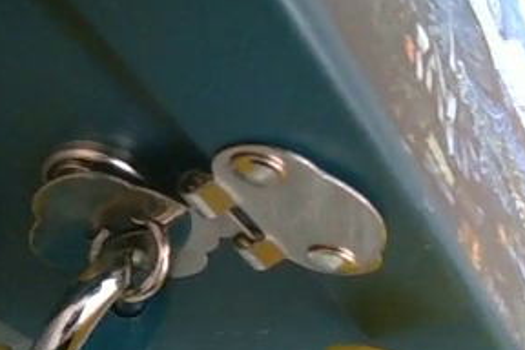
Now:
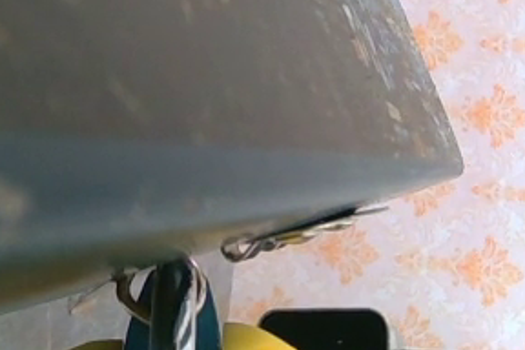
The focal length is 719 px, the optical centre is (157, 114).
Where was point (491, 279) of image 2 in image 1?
out of view
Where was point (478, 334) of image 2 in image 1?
out of view
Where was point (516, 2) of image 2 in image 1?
out of view
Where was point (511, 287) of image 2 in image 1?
out of view
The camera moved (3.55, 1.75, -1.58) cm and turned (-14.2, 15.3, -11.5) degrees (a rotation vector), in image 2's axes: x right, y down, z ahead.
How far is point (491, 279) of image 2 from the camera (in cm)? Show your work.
In image 1: out of view, so can't triangulate
Depth ≈ 63.9 cm
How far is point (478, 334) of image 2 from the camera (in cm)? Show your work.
In image 1: out of view, so can't triangulate
Depth ≈ 63.2 cm
